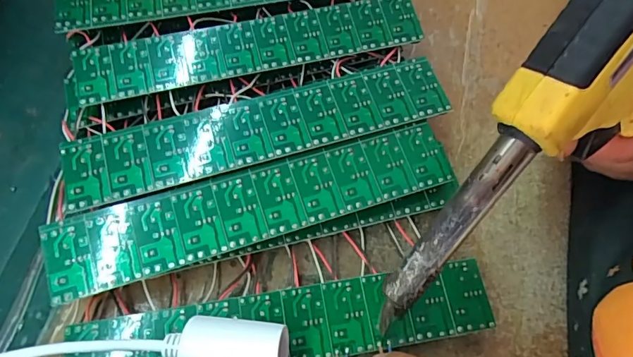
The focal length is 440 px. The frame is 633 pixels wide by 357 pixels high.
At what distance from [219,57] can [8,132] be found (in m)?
0.135

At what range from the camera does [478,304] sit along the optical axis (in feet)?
0.720

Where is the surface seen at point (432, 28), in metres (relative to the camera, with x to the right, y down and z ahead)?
(0.082, -0.106, 0.311)

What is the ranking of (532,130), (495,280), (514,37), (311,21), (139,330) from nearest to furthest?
(532,130) < (139,330) < (495,280) < (311,21) < (514,37)

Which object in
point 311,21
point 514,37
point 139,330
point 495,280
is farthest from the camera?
point 514,37

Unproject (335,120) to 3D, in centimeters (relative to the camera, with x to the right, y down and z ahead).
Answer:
(1.0, -3.1, 23.7)

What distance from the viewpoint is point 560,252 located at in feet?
0.820

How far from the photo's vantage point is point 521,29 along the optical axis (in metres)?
0.317

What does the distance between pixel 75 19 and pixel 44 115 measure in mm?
61

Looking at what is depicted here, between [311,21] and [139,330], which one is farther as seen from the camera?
[311,21]

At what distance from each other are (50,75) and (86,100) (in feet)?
0.197

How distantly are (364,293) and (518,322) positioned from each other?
0.284 feet

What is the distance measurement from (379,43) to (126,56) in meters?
0.148

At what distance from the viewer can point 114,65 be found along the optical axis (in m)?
0.247

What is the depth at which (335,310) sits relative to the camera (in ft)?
0.708

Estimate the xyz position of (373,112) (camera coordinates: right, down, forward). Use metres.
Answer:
(0.031, -0.036, 0.241)

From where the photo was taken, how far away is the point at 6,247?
9.30 inches

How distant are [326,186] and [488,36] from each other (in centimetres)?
17.8

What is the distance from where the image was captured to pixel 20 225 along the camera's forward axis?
0.790 ft

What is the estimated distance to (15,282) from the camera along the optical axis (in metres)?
0.230

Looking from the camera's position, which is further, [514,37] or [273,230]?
[514,37]

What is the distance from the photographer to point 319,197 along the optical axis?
22.5cm
